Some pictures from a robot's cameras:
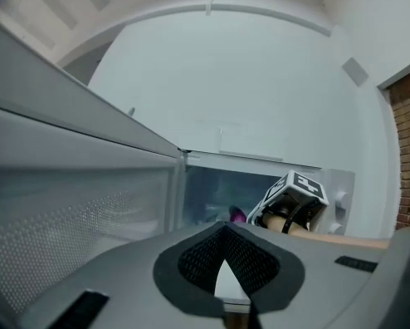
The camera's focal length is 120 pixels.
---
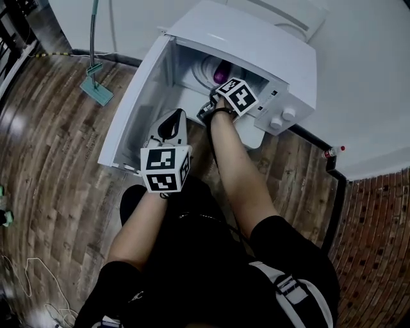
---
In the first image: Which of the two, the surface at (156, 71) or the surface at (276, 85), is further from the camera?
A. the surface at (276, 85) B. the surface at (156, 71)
B
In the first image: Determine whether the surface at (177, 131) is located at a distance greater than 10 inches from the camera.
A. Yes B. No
A
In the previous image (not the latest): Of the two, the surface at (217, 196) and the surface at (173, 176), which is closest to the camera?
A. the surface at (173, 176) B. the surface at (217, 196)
A
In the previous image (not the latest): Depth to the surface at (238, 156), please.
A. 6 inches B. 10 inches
B
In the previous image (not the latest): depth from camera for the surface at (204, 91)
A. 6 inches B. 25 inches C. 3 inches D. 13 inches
B
